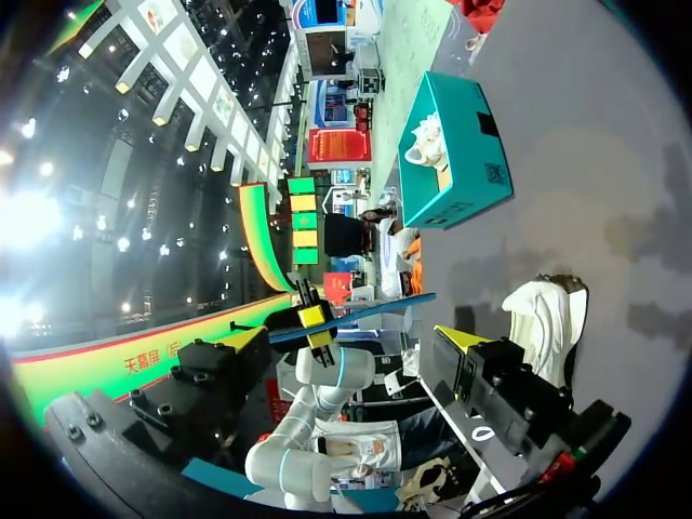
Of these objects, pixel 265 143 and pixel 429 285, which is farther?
pixel 265 143

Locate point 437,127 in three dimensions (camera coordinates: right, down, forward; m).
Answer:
(0.215, -0.303, 0.484)

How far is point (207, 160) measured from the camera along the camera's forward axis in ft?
18.840

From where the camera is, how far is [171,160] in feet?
14.513

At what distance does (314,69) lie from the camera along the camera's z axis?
571.2 cm

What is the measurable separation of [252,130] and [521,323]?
30.039 ft

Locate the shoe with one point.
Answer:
[546, 314]

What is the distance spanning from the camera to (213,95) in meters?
4.993

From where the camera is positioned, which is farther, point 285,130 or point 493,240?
point 285,130

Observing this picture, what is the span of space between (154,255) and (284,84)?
7968 mm

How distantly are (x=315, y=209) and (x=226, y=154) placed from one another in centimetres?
380.6

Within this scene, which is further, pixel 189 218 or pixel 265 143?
pixel 265 143

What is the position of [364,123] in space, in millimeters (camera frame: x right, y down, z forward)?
(465, -4167, 6836)

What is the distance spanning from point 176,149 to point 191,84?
1.994 m

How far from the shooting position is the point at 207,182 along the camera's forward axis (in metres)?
5.892

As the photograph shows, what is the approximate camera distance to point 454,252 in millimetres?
633

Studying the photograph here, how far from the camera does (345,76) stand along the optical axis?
5.892m

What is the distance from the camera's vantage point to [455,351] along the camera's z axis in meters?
0.083

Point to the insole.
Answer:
(362, 311)
